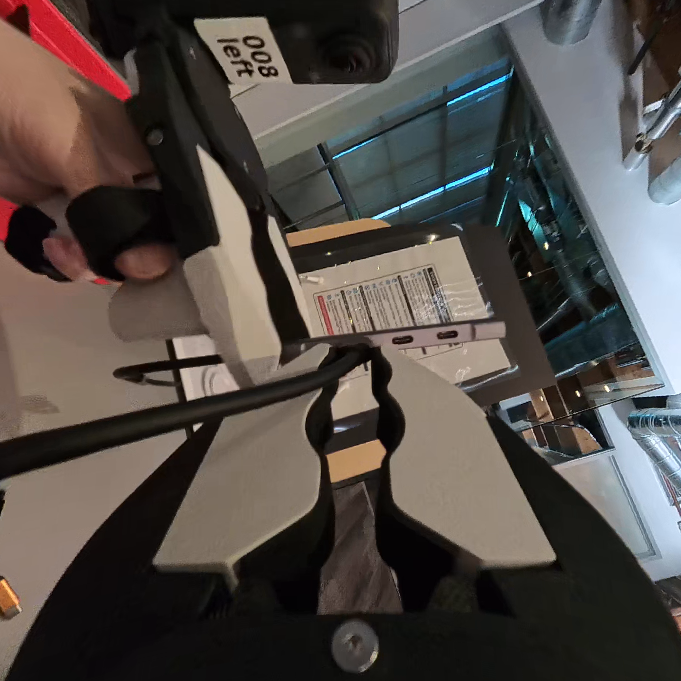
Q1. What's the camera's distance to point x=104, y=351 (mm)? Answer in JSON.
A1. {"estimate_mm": 433}

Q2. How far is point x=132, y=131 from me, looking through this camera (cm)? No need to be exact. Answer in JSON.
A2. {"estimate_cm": 17}

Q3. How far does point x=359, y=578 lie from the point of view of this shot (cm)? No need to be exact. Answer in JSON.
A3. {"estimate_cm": 292}

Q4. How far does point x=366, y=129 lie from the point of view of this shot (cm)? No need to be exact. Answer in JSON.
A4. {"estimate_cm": 428}

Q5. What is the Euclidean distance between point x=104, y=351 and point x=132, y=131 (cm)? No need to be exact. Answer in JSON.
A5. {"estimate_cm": 33}

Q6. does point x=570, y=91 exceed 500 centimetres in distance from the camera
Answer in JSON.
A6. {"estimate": false}

